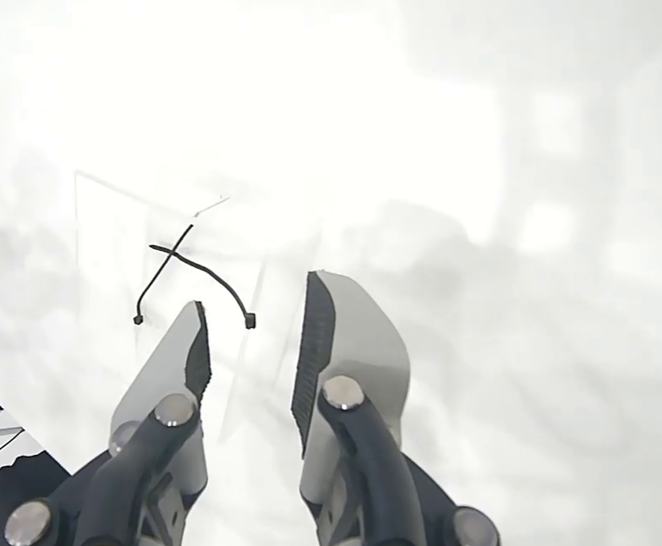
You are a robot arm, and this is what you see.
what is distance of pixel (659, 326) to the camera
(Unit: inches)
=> 5
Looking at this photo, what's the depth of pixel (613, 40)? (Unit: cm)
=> 12
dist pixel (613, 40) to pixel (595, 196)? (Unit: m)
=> 0.04
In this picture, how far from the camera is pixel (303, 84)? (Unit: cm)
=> 15
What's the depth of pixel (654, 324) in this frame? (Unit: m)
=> 0.13
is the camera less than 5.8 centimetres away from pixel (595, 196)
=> No.
